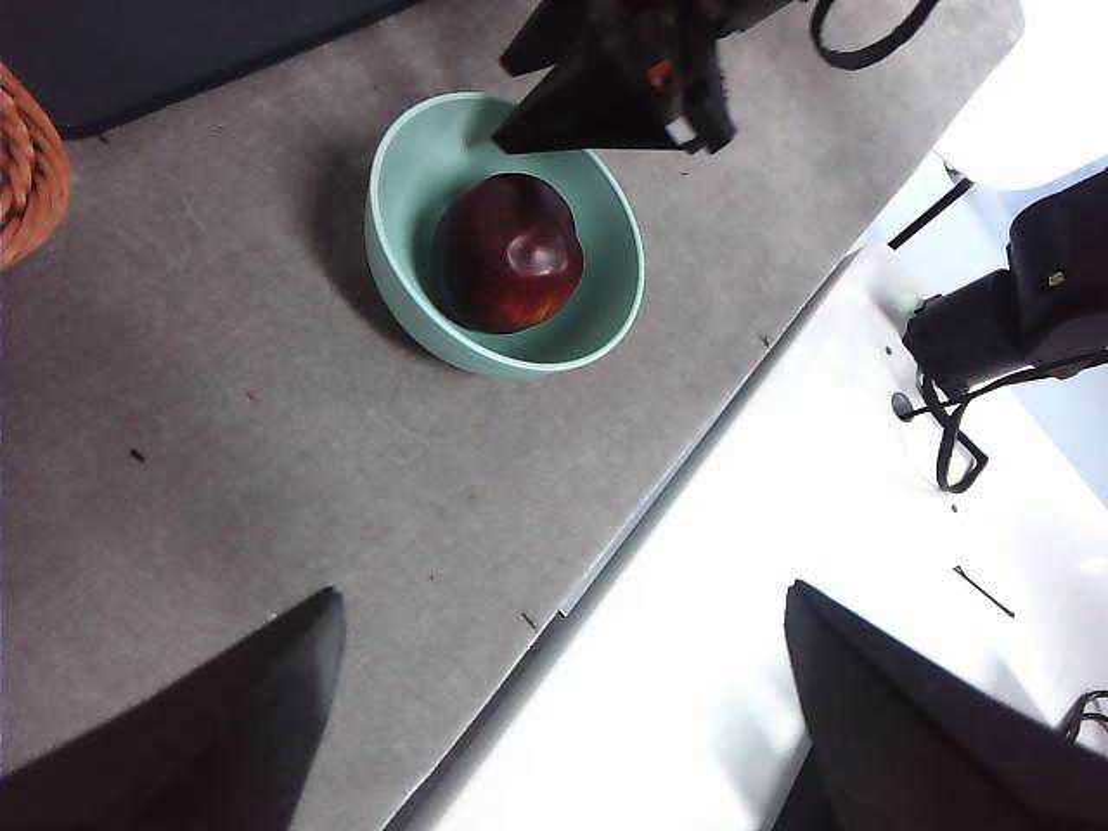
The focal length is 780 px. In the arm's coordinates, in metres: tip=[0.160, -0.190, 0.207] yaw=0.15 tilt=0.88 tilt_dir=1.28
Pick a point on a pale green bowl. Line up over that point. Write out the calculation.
Pale green bowl: at (437, 151)
Going straight down, the gripper lands at: (327, 695)
Error right in the picture ≈ 0.012 m
Error up in the picture ≈ 0.214 m
Picture right, in the arm's axes = (cos(yaw), sin(yaw)) = (cos(0.15), sin(0.15)) = (0.989, 0.149)
Picture up, in the arm's axes = (-sin(yaw), cos(yaw)) = (-0.149, 0.989)
Move = error right × picture right + error up × picture up = 0.012 × (0.989, 0.149) + 0.214 × (-0.149, 0.989) = (-0.020, 0.213) m
New position = tip + move = (0.160, -0.190) + (-0.020, 0.213) = (0.140, 0.023) m
Length of the move = √((-0.020)² + 0.213²) = 0.214 m
Already lined up (within 0.02 m)? 0.214 ≥ 0.02, so no
